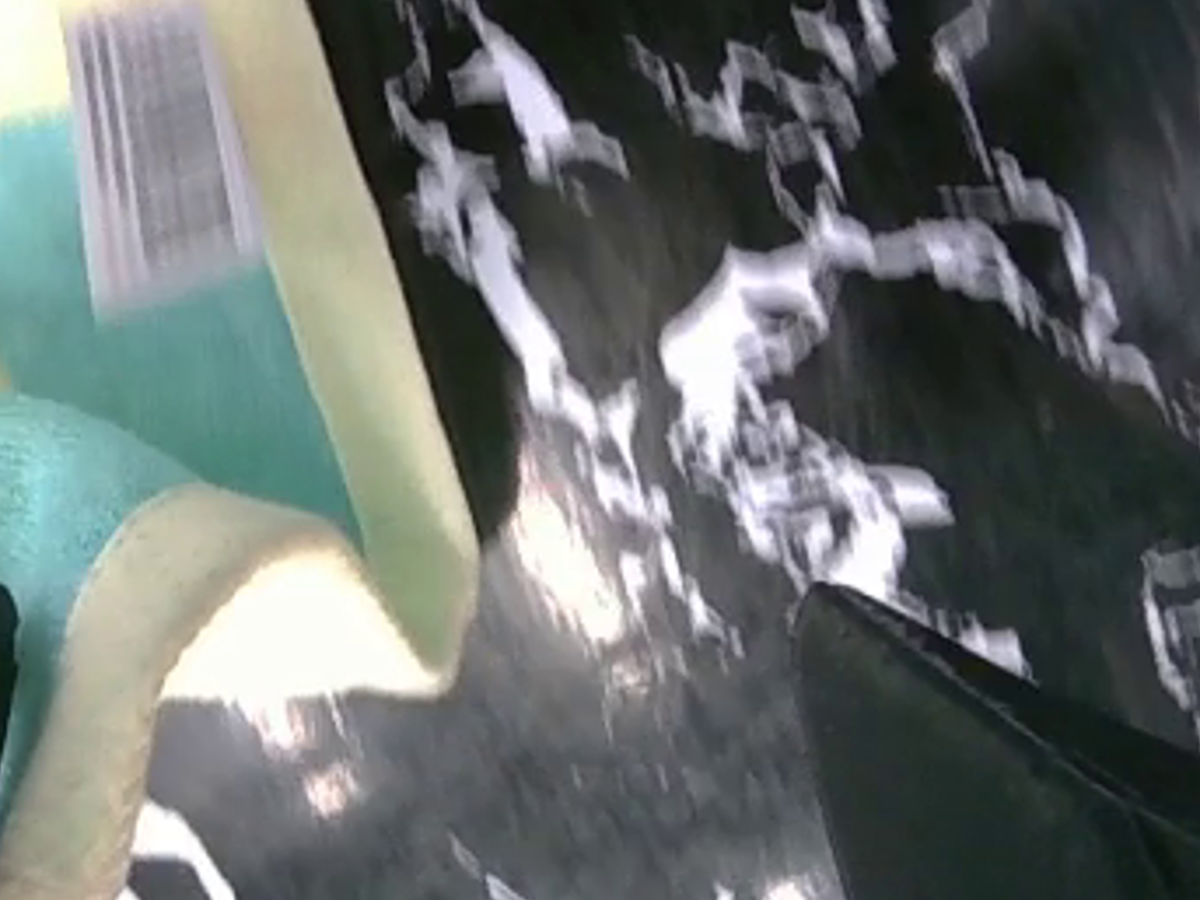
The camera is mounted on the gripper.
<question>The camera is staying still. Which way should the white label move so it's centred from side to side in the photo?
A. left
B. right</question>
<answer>B</answer>
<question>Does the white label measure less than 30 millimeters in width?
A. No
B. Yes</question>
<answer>B</answer>
